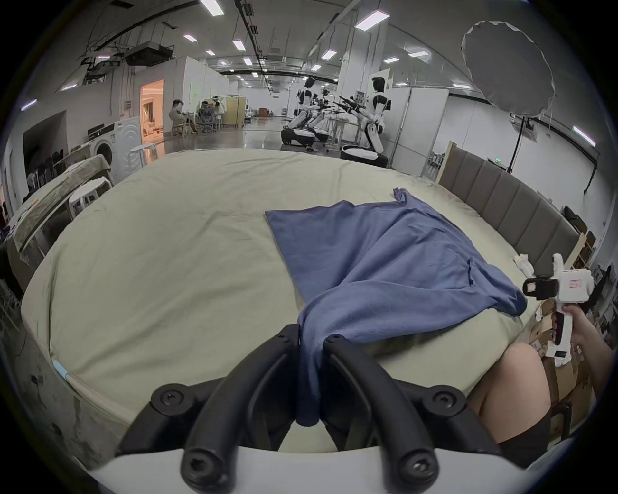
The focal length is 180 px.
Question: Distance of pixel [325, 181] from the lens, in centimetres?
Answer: 60.4cm.

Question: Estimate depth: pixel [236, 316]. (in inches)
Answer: 7.8in.

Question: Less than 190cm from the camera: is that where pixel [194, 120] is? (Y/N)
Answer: N.

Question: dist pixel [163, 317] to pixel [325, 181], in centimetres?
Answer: 58.9cm.

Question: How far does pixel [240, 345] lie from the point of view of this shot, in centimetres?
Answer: 17.2cm.

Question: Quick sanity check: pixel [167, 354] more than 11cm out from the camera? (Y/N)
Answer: Y.

